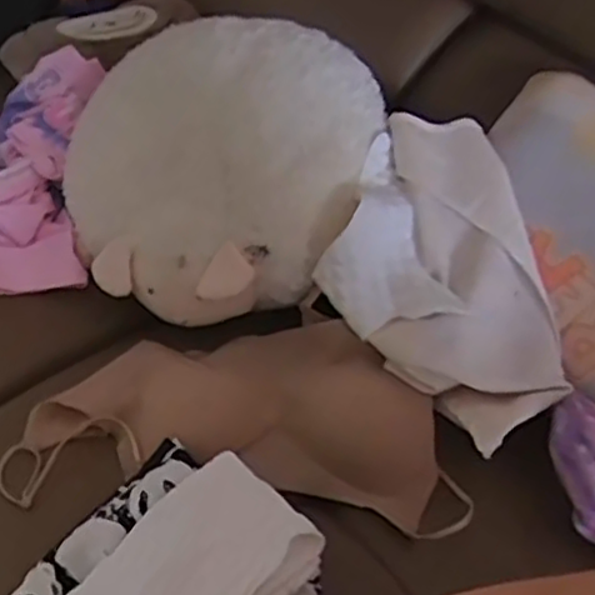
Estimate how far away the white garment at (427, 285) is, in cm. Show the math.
Edge pixels: (370, 144), (570, 392)
Actual size ~ 29.0 cm
Size in pixels = sqrt((570 - 370)**2 + (392 - 144)**2) = 319 px
Focal length ~ 780 px
Depth = focal length * actual size / size in pixels = 780 * 29.0 / 319 = 70.9 cm
